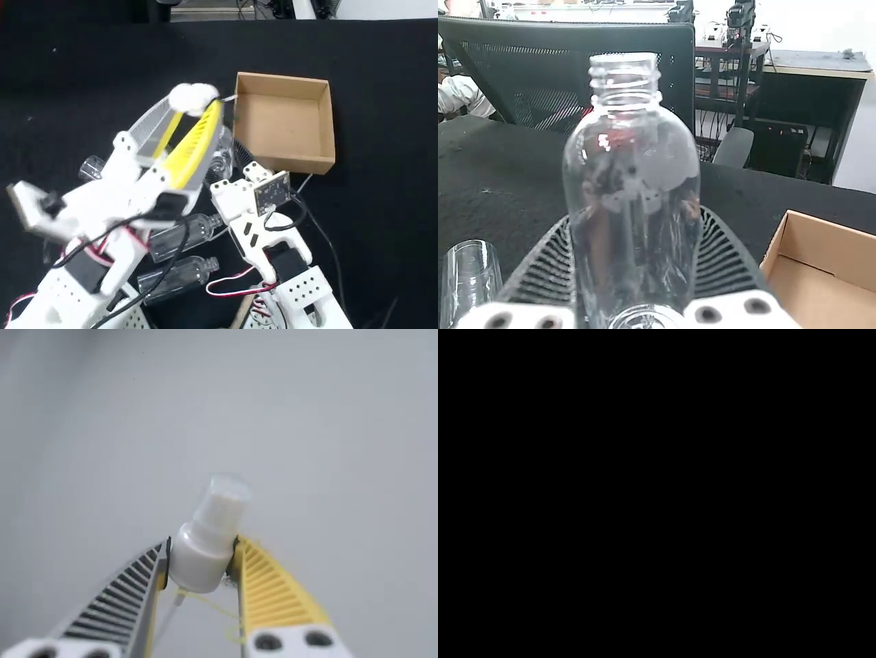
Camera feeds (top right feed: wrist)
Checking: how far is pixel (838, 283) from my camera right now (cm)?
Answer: 25.8 cm
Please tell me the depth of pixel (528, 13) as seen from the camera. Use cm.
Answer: 218.3 cm
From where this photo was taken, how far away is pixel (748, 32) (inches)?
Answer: 42.0 in
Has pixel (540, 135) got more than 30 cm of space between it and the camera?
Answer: Yes
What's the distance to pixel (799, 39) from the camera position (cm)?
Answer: 155.2 cm
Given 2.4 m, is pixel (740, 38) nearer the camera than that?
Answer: Yes
